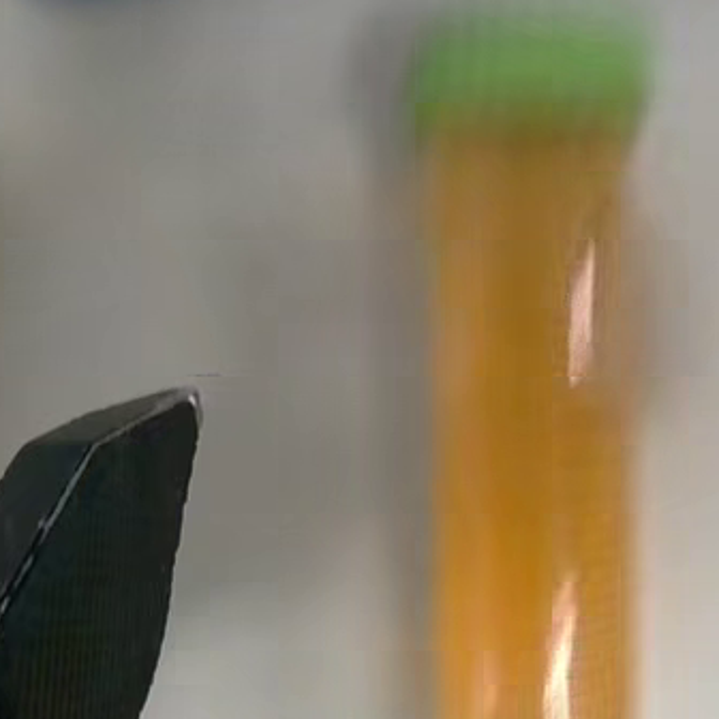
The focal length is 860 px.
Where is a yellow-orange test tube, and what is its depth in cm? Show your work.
Position in the image: (527, 97)
Edges: (435, 433), (632, 433)
Apparent span = 632 - 435 = 197 px
Physical span: about 3.0 cm
Depth = focal length * physical span / apparent span = 860 * 3.0 / 197 = 13.1 cm
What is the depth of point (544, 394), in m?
0.131
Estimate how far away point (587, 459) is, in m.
0.130
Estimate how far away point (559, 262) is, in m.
0.131
